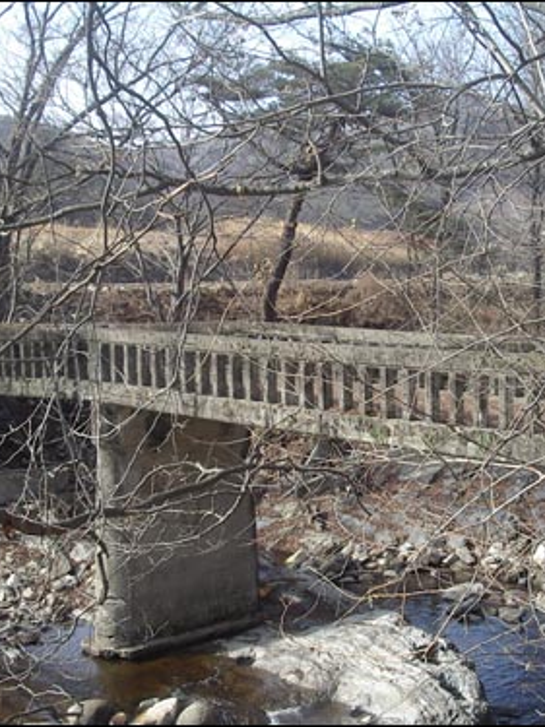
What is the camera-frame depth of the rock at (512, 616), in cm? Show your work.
Opposite edges: (497, 613), (525, 616)
Physical size across the view ≈ 37.0 cm
Size in pixels = √((525 - 497)² + (616 - 613)²) = 28 px
Focal length ≈ 1090 px
Distance = focal length · physical size / size in pixels = 1090 · 37.0 / 28 = 1440.4 cm
